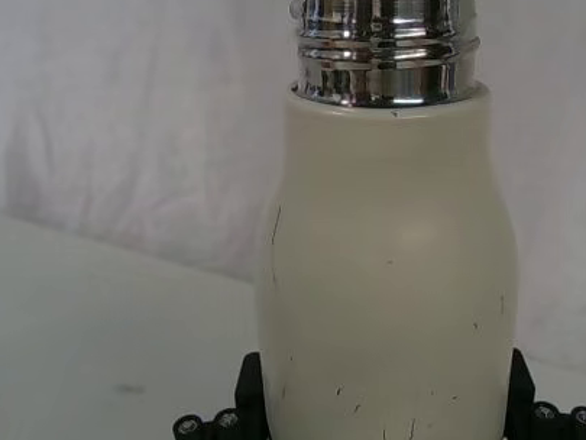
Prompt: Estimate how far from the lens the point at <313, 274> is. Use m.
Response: 0.129

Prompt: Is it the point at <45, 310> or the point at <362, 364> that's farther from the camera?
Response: point at <45, 310>

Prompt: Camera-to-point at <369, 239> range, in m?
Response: 0.122

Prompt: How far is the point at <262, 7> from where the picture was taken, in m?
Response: 0.512

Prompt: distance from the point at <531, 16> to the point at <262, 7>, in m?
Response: 0.235

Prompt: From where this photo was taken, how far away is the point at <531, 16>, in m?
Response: 0.429

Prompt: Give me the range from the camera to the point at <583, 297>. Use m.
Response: 0.486

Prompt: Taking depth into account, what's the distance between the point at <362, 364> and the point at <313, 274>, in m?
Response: 0.024

